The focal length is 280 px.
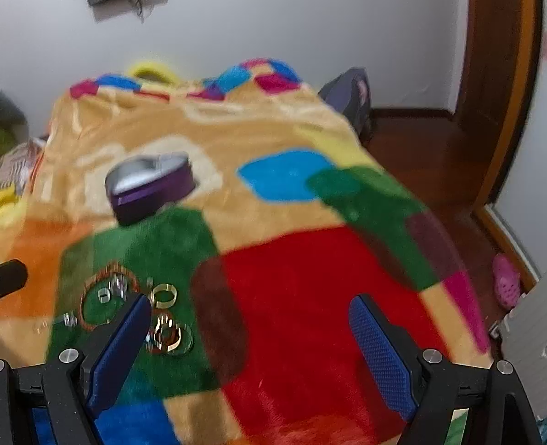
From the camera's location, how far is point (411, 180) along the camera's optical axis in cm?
127.8

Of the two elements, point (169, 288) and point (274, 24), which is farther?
point (274, 24)

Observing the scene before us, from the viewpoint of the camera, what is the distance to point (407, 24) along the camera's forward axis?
1308 mm

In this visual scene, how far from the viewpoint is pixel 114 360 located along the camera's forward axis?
0.234 ft

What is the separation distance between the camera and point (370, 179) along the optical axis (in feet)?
0.988

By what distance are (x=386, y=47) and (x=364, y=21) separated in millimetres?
223

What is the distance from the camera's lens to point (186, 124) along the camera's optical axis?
0.404 meters

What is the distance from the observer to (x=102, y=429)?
0.366 ft

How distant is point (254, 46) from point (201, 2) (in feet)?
1.254

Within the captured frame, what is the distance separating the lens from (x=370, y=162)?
1.158 feet

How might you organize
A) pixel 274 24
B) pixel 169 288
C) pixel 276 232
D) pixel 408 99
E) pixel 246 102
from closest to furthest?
pixel 169 288
pixel 276 232
pixel 246 102
pixel 274 24
pixel 408 99

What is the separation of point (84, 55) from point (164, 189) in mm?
1543

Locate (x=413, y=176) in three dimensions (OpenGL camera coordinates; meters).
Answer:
(0.709, 0.228, -1.301)

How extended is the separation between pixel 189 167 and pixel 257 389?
0.231 metres

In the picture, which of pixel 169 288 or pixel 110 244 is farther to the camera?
pixel 110 244

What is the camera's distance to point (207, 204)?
264mm

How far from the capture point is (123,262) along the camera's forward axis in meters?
0.218

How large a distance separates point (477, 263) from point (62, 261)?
4.027ft

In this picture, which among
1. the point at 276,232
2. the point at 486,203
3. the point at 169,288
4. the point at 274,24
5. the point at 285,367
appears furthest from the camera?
the point at 274,24

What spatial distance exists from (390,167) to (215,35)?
114.3cm

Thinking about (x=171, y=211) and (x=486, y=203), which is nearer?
(x=171, y=211)

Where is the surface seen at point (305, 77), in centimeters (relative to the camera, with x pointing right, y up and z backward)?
(20.0, 84.4, -150.5)

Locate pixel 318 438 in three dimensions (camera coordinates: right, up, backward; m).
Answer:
(0.028, -0.121, -0.124)
